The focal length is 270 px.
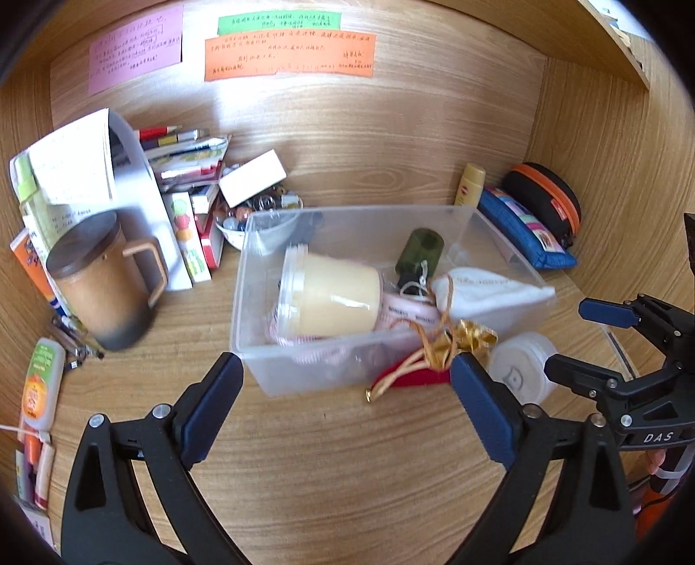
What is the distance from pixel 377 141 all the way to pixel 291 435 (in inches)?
14.17

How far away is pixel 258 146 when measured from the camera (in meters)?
0.301

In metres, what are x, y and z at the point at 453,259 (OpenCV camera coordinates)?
(0.137, -0.029, 0.328)

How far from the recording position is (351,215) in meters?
0.271

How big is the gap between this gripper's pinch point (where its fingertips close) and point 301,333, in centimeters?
5.1

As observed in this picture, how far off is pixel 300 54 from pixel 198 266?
0.279 metres

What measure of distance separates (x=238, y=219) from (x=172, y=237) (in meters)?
0.076

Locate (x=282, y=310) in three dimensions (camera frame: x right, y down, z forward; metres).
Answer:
(-0.040, 0.017, 0.162)

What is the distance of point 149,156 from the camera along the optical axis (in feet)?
0.664

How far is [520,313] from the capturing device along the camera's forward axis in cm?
18.0

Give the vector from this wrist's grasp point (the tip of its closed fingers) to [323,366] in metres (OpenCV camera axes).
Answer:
(-0.016, 0.019, 0.036)

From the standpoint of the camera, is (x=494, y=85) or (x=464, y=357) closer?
(x=464, y=357)

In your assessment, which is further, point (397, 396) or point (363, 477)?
point (397, 396)

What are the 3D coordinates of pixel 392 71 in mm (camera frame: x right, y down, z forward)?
(59, -275, 267)

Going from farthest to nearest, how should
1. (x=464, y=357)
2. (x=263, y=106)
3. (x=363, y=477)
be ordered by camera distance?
(x=263, y=106) > (x=363, y=477) > (x=464, y=357)

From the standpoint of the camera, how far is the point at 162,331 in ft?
0.736

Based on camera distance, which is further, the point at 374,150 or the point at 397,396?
the point at 374,150

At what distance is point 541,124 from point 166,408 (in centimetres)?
57.7

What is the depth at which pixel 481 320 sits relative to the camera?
17.5 cm

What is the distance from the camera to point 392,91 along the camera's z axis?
0.288 metres

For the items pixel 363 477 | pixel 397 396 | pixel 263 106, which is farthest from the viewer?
pixel 263 106

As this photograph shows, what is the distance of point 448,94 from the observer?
0.299 meters

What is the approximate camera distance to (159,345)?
0.699 ft

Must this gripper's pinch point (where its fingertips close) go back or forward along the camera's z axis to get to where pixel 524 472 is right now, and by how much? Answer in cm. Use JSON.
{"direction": "back", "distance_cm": 9.0}

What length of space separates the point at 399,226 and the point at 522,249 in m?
0.186

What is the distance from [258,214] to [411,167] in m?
0.247

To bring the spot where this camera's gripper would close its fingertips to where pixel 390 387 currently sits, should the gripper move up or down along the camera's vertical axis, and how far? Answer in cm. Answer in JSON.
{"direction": "down", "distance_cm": 5.3}
